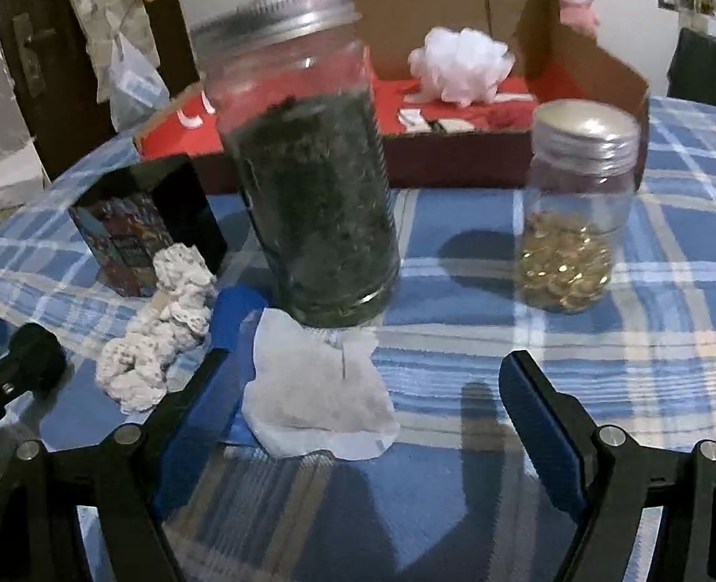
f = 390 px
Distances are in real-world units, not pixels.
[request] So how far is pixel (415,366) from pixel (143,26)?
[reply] 145.6cm
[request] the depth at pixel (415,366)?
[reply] 14.3cm
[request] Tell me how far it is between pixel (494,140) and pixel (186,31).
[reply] 159.8cm
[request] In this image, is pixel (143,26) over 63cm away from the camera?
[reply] yes
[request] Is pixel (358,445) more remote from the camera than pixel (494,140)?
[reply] no
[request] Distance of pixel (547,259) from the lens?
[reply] 13.8cm
